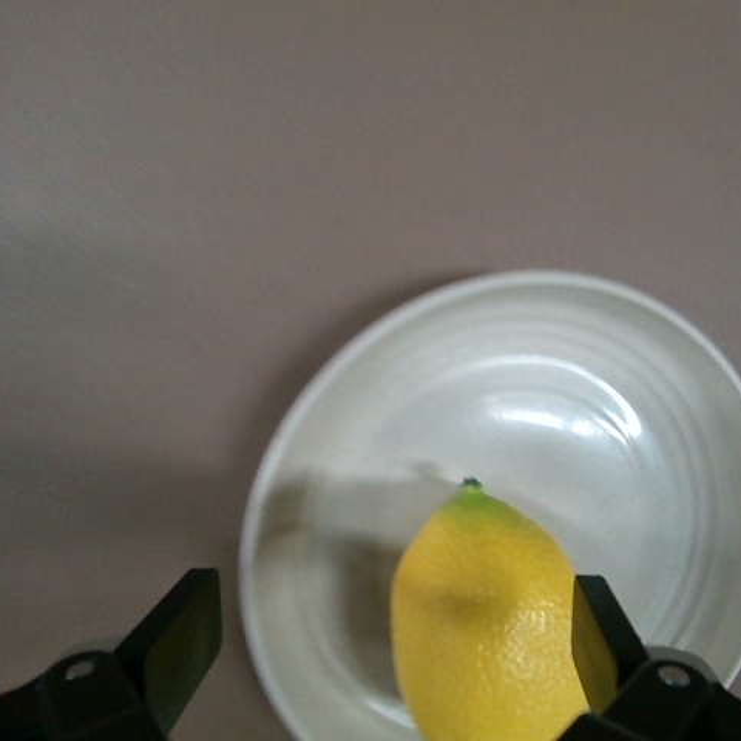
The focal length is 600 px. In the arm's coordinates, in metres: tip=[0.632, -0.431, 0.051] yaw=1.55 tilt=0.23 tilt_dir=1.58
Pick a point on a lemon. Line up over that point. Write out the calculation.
Lemon: pixel (493, 633)
Where the gripper would land: (387, 573)
Gap right in the image ≈ 0.024 m
Gap up in the image ≈ -0.007 m
Image right, in the arm's axes = (cos(yaw), sin(yaw)) = (cos(1.55), sin(1.55)) = (0.021, 1.000)
Image up, in the arm's axes = (-sin(yaw), cos(yaw)) = (-1.000, 0.021)
Move = gap right × image right + gap up × image up = 0.024 × (0.021, 1.000) + (-0.007) × (-1.000, 0.021) = (0.008, 0.024) m
Target = tip + move = (0.632, -0.431) + (0.008, 0.024) = (0.640, -0.407) m
Length of the move = √(0.008² + 0.024²) = 0.025 m
Lined up before moving (within 0.02 m)? 0.025 ≥ 0.02, so no
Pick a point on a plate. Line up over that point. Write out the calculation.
Plate: pixel (585, 402)
Where the gripper would land: (387, 573)
Gap right in the image ≈ 0.080 m
Gap up in the image ≈ 0.047 m
Image right, in the arm's axes = (cos(yaw), sin(yaw)) = (cos(1.55), sin(1.55)) = (0.021, 1.000)
Image up, in the arm's axes = (-sin(yaw), cos(yaw)) = (-1.000, 0.021)
Move = gap right × image right + gap up × image up = 0.080 × (0.021, 1.000) + 0.047 × (-1.000, 0.021) = (-0.045, 0.081) m
Target = tip + move = (0.632, -0.431) + (-0.045, 0.081) = (0.587, -0.350) m
Length of the move = √((-0.045)² + 0.081²) = 0.093 m
Lined up before moving (within 0.02 m)? 0.093 ≥ 0.02, so no
